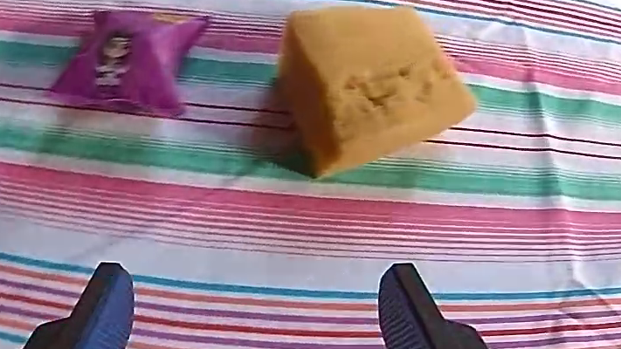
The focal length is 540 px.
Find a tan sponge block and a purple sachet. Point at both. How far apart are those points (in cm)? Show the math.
Tan sponge block: at (372, 85), depth: about 19.9 cm
Purple sachet: at (127, 63), depth: about 19.9 cm
Offset across the image: about 9.3 cm
Depth offset = 19.9 - 19.9 = 0.0 cm
Distance = sqrt(offset across the image^2 + depth offset^2) = sqrt(9.3^2 + 0.0^2) = 9.3 cm
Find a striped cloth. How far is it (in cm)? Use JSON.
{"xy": [267, 220], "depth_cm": 20.1}
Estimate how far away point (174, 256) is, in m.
0.19
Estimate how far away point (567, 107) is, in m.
0.24
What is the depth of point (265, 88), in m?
0.23
